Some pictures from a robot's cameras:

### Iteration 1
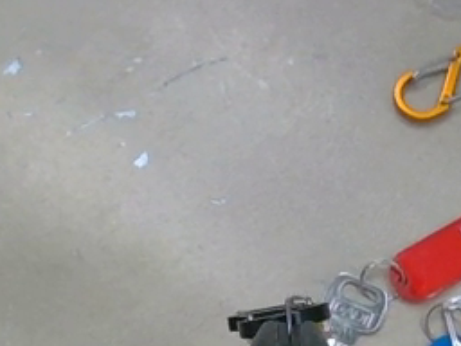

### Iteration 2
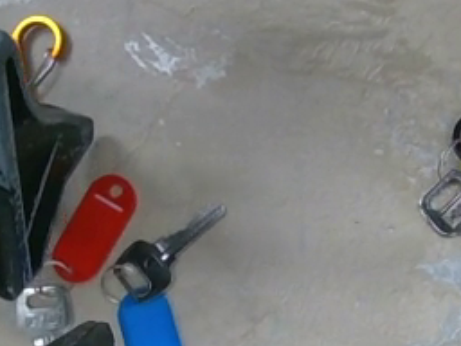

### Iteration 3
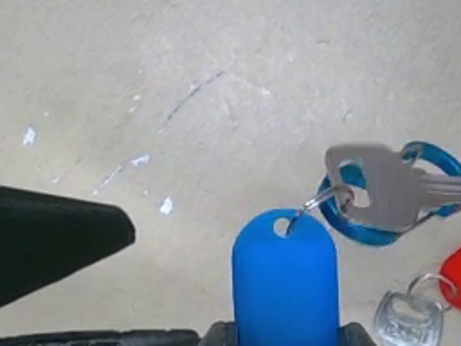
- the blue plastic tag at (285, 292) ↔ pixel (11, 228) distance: 7.0 centimeters
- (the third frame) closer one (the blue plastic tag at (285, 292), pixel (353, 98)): The blue plastic tag at (285, 292)
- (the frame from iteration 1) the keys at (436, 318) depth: 27.1 centimeters
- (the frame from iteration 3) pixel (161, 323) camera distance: 29.0 centimeters
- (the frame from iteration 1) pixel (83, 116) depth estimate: 31.1 centimeters
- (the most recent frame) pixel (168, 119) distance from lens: 29.1 centimeters
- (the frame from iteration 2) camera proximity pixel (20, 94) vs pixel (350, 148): Pixel (20, 94)
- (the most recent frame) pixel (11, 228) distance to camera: 17.2 centimeters
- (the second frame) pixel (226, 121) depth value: 30.1 centimeters
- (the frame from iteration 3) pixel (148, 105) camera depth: 29.5 centimeters
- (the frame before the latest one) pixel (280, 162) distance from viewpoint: 29.4 centimeters
